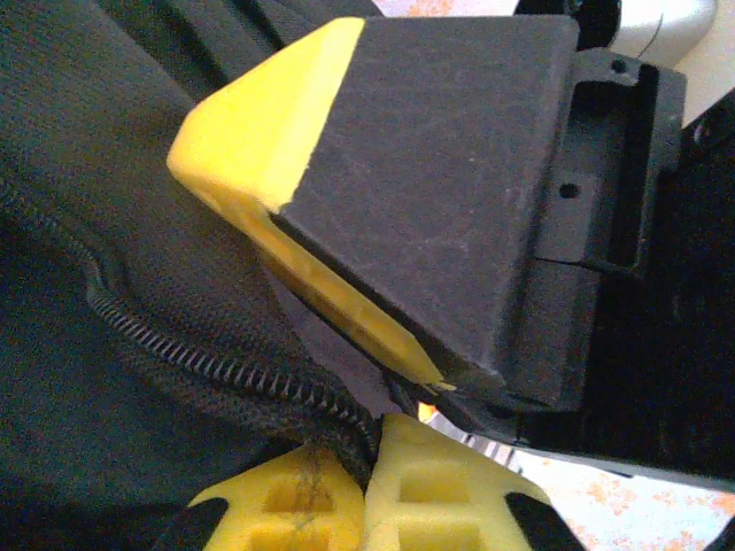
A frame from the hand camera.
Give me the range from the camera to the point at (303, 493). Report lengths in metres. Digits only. 0.075
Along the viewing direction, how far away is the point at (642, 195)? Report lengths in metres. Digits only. 0.069
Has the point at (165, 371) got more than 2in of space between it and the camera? yep
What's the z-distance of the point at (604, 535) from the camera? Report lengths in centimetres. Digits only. 54.2
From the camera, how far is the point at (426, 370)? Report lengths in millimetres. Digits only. 71
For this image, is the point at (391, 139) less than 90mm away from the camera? yep
